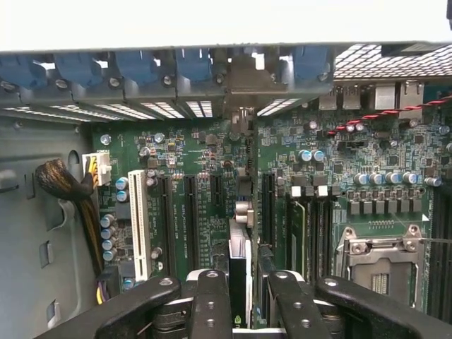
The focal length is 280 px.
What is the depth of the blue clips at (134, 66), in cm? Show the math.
Real size ≈ 1.3 cm
Edge pixels: (118, 69), (155, 64)
Apparent size = √((155 − 118)² + (69 − 64)²) = 37 px
Depth = focal length × real size / apparent size = 280 × 1.3 / 37 = 9.8 cm
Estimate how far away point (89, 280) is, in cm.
21.6
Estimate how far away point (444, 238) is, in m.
0.230
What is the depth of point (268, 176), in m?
0.213
